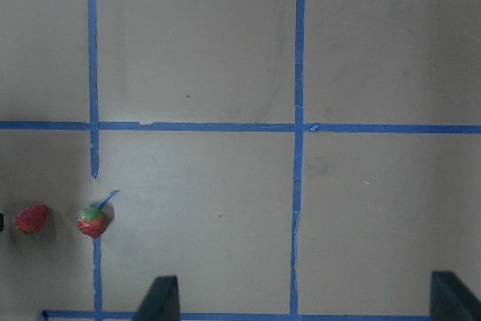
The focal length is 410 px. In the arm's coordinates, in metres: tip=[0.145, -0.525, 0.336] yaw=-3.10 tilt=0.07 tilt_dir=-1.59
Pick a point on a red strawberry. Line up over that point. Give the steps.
Red strawberry: at (29, 220)
Where the gripper would land: (282, 174)
Offset right in the image: about -0.293 m
Offset up in the image: about -0.042 m
Image right, in the arm's axes = (cos(yaw), sin(yaw)) = (cos(-3.10), sin(-3.10)) = (-0.999, -0.042)
Image up, in the arm's axes = (-sin(yaw), cos(yaw)) = (0.042, -0.999)
Move = offset right * image right + offset up * image up = -0.293 * (-0.999, -0.042) + (-0.042) * (0.042, -0.999) = (0.291, 0.054) m
New position = tip + move = (0.145, -0.525) + (0.291, 0.054) = (0.436, -0.471) m
Length of the move = sqrt(0.291^2 + 0.054^2) = 0.296 m
Lined up to begin with (within 0.02 m)? 0.296 >= 0.02, so no
